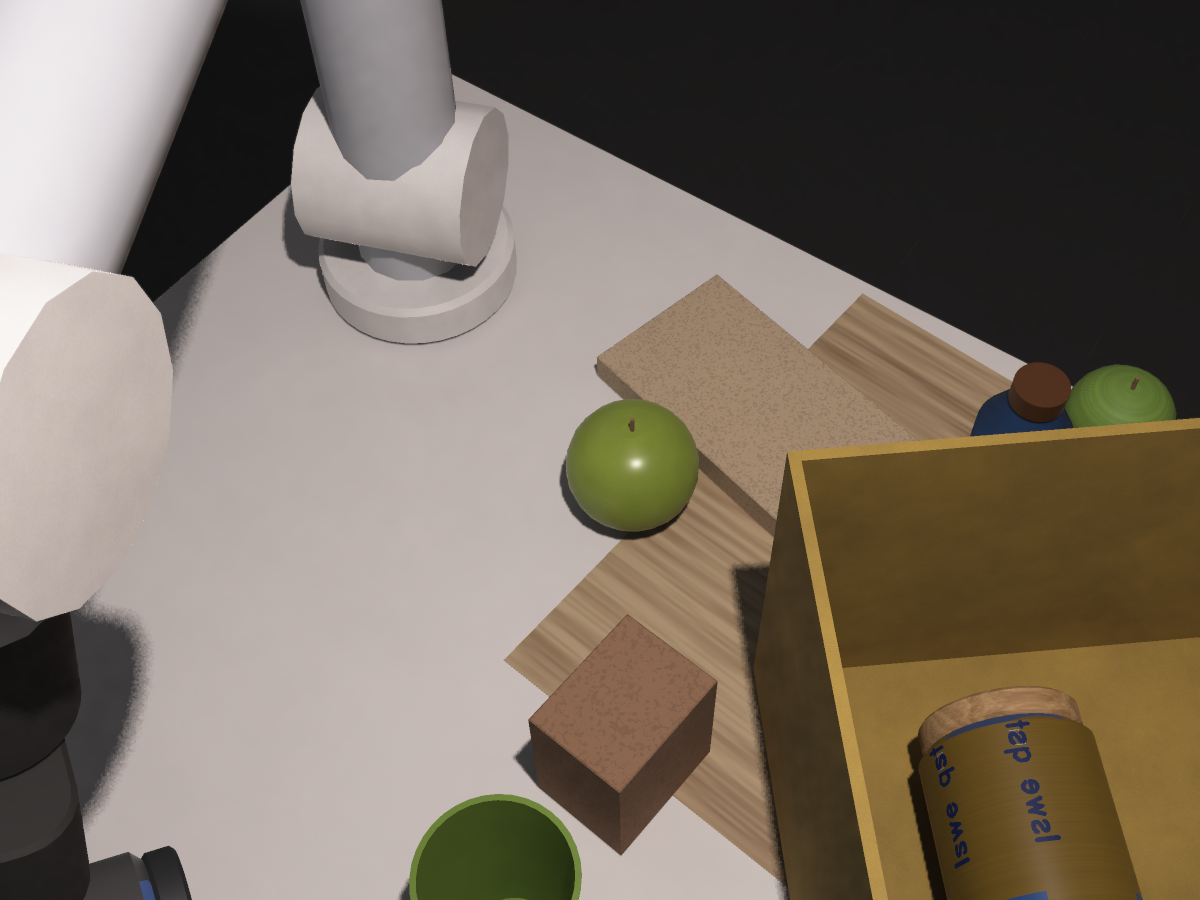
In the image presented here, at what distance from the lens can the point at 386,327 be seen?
3.074 ft

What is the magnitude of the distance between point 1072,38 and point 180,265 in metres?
1.463

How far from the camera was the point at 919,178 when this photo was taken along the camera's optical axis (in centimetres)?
216.3

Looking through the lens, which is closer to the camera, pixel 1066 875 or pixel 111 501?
pixel 111 501

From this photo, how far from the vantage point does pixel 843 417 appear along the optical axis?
2.905ft

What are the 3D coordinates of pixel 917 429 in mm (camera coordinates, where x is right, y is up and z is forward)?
(201, 13, 905)

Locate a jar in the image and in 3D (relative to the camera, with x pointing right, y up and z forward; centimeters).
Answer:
(1021, 800), at (19.9, -16.5, 67.3)

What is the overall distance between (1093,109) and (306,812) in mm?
1885

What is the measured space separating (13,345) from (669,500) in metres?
0.501

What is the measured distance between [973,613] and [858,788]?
9.78 inches

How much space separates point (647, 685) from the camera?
0.709 meters

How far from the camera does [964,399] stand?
3.008 ft

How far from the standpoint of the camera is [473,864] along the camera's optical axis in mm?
697

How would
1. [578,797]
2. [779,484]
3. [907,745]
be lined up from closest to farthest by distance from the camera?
1. [578,797]
2. [907,745]
3. [779,484]

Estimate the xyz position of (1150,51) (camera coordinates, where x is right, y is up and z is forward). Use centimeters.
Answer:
(89.1, 64.5, 231.2)

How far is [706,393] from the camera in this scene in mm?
898

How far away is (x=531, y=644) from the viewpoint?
2.707 feet

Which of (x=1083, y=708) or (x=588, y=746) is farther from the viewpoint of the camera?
(x=1083, y=708)
